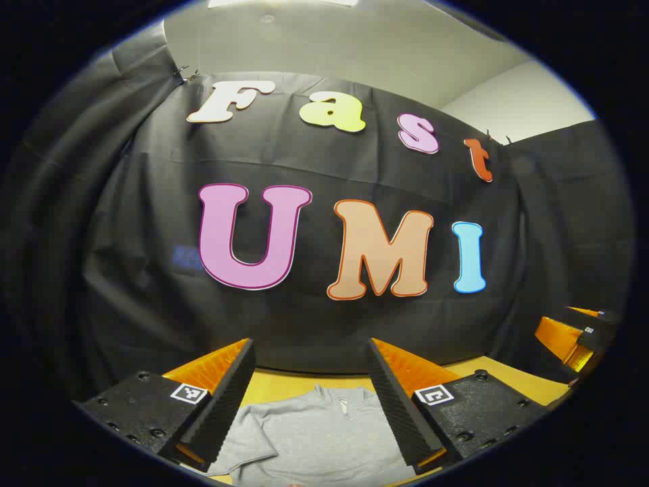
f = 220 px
Input: What's the depth of the surface at (305,393) in this frame? Use inches. Just the number.
Output: 15.9
Input: What's the depth of the surface at (228,199) in this frame? Use inches. Just the number.
Output: 21.6
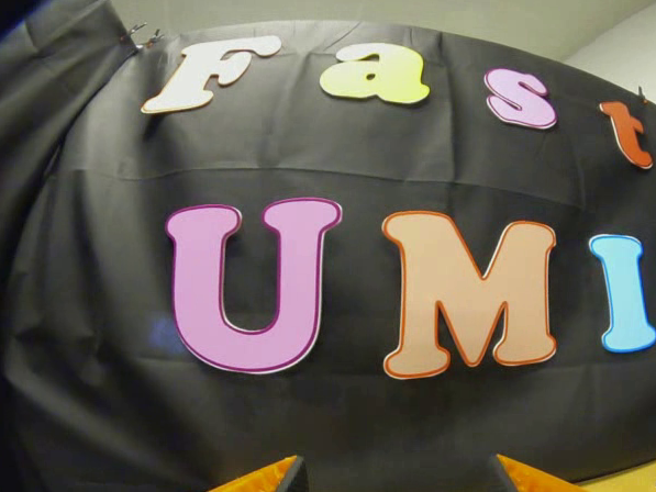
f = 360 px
Input: What's the depth of the surface at (632,305) in this frame? Use inches. Just the number.
Output: 19.3
Input: What's the depth of the surface at (591,147) in this frame? Use inches. Just the number.
Output: 25.5
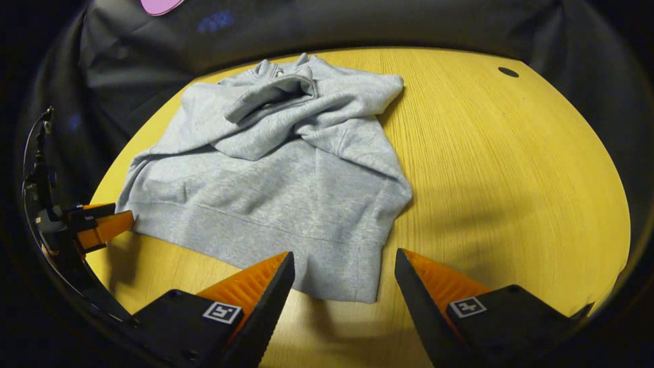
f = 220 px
Input: What's the depth of the sweatshirt at pixel (272,188) in this frame? Use inches. Just the number.
Output: 8.5
Input: What's the depth of the surface at (368,255) in this frame? Use inches. Just the number.
Output: 6.0
